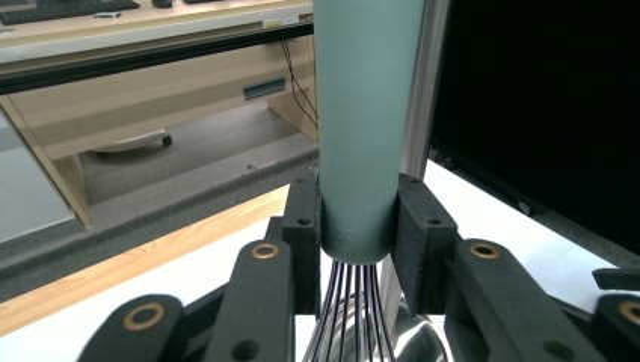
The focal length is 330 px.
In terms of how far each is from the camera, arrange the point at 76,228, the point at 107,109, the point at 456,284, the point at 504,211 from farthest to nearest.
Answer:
the point at 76,228 > the point at 107,109 > the point at 504,211 > the point at 456,284

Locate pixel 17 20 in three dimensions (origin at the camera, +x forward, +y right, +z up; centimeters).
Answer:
(111.9, -103.7, 55.2)

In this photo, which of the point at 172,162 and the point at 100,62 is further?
the point at 172,162

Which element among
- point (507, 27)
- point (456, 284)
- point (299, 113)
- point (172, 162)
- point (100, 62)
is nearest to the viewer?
point (456, 284)

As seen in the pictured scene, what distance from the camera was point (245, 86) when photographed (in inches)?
59.99

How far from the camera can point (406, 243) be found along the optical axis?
0.088m

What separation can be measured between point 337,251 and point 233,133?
6.660 feet

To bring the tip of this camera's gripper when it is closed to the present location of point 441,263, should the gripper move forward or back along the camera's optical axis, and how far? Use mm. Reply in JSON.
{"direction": "back", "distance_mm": 35}

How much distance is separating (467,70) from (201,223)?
1.243m

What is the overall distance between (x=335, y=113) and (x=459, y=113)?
1.530 meters

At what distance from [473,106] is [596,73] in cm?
45.1

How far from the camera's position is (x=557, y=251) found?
43.7cm

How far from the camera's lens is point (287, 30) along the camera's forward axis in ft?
3.930

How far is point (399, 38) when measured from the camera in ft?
0.234

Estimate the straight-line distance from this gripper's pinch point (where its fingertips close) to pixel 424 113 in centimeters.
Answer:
8.6

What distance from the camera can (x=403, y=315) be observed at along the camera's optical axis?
36.7cm

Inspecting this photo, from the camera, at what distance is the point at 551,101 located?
1.094 m

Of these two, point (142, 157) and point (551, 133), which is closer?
point (551, 133)

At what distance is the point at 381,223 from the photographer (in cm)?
9.4

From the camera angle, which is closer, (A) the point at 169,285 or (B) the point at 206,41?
(A) the point at 169,285

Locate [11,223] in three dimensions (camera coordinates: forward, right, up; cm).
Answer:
(124.6, -118.3, -16.3)

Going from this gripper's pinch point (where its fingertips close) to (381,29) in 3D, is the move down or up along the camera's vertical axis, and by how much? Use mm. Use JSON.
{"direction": "up", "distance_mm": 40}

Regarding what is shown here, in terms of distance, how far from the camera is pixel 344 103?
0.255 ft

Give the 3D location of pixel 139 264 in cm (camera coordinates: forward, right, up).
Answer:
(46.6, -25.8, -11.9)

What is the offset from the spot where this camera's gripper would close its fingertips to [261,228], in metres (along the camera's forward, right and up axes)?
(0.380, -0.097, -0.063)

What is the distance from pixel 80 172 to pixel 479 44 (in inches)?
76.46

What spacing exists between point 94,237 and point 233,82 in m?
0.891
